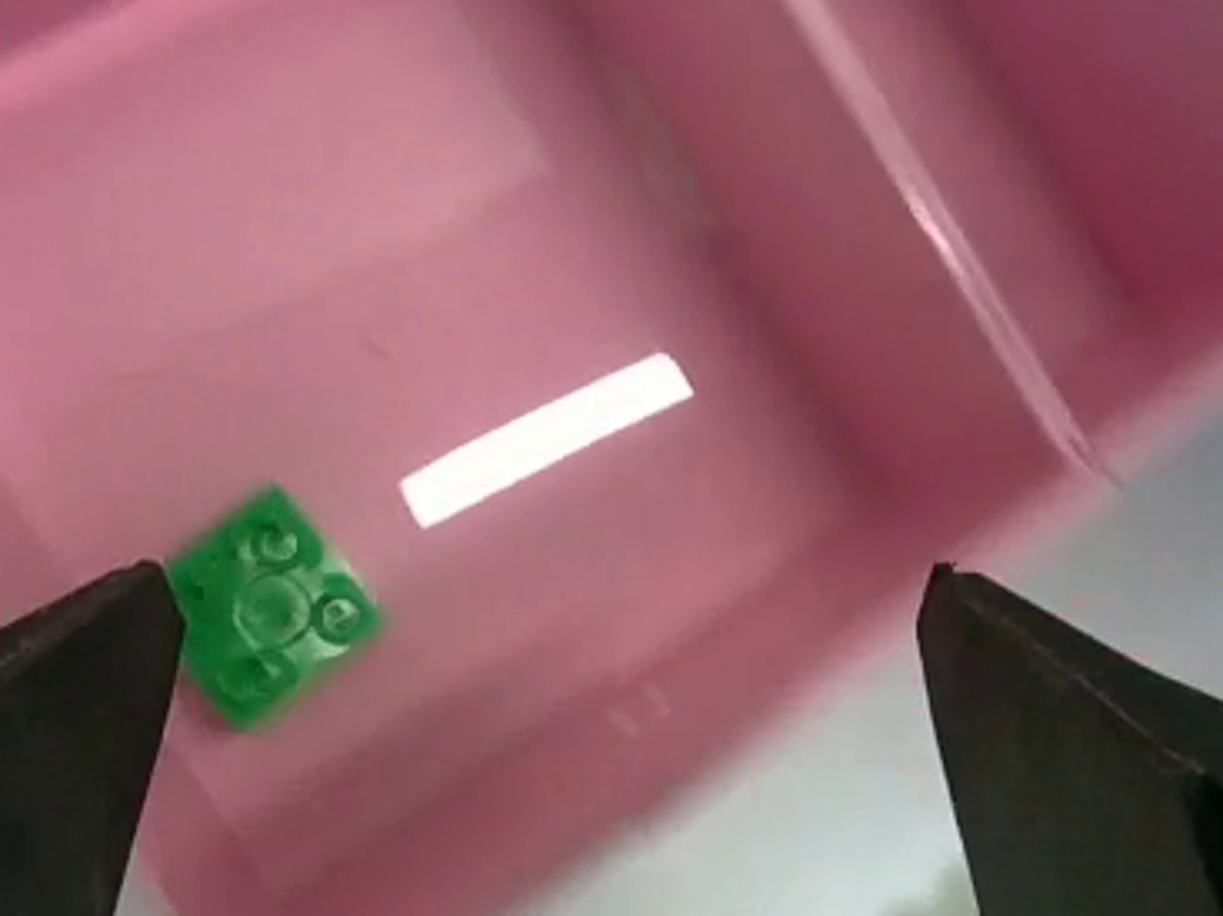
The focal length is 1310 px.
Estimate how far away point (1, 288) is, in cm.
23.5
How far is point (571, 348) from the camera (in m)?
0.258
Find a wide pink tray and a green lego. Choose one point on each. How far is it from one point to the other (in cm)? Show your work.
Wide pink tray: at (718, 41), depth ≈ 22.8 cm
Green lego: at (274, 607), depth ≈ 22.3 cm
Difference in the image plane ≈ 12.4 cm
Depth difference = 22.8 - 22.3 = 0.5 cm
Total distance = sqrt(difference in the image plane^2 + depth difference^2) = sqrt(12.4^2 + 0.5^2) = 12.4 cm
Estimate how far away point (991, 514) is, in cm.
20.6
